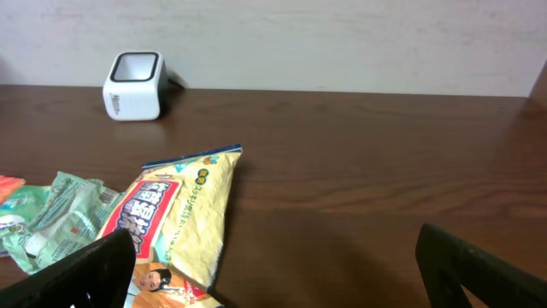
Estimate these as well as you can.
Input: how far sideways is the teal packet seen at column 63, row 229 from the tool tip
Output: left 18.0 cm
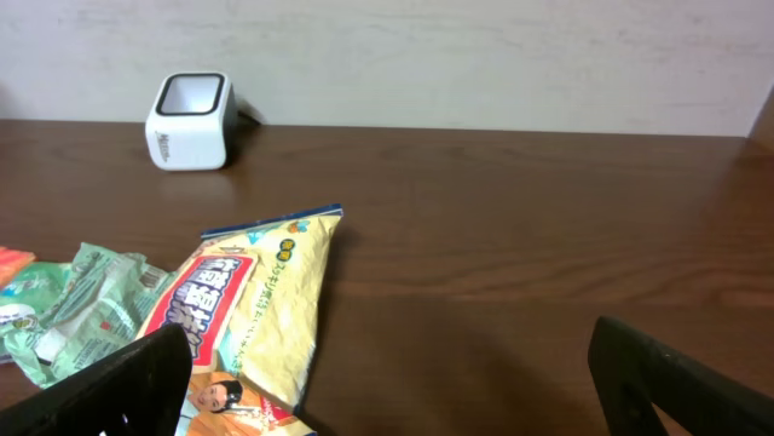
Input: how far sideways is the barcode seen at column 149, row 279 from the tool tip
Output: left 17.6 cm
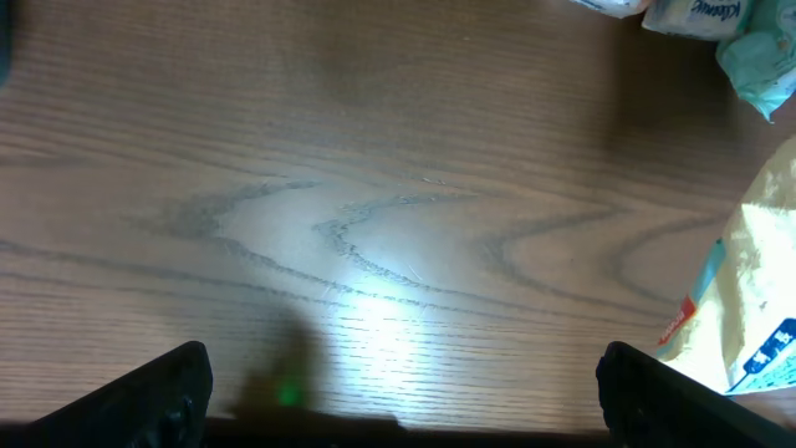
Input: how far sideways is the teal packet seen at column 755, row 56 from the tool tip
Output: right 21.7 cm
